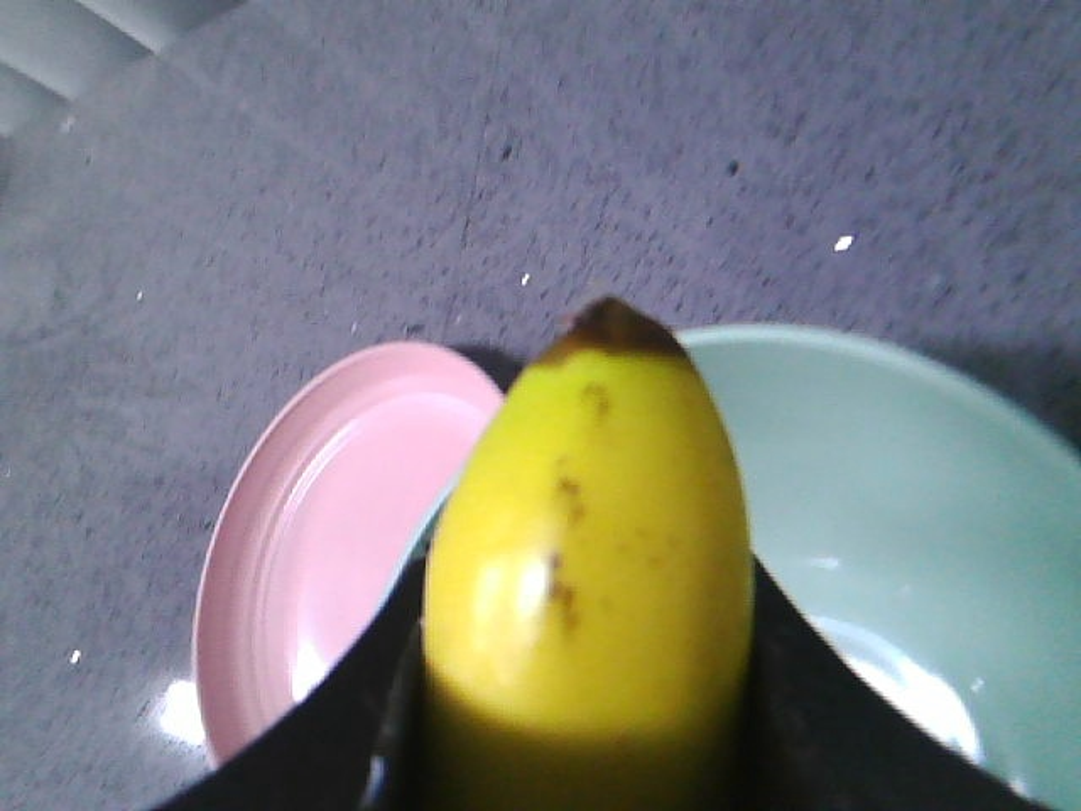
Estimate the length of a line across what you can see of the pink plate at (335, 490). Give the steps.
Actual size ≈ 19.6 cm
Edges: (203, 718), (425, 344)
Size in pixels = sqrt((425 - 203)^2 + (718 - 344)^2) = 435 px
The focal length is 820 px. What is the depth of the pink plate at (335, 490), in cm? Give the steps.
Distance from the camera = focal length * actual size / size in pixels = 820 * 19.6 / 435 = 36.9 cm
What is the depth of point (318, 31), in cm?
57.6
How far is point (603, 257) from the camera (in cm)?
35.5
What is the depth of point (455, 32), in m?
0.477
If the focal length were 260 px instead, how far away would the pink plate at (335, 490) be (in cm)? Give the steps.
Distance from the camera = focal length * actual size / size in pixels = 260 * 19.6 / 435 = 11.7 cm
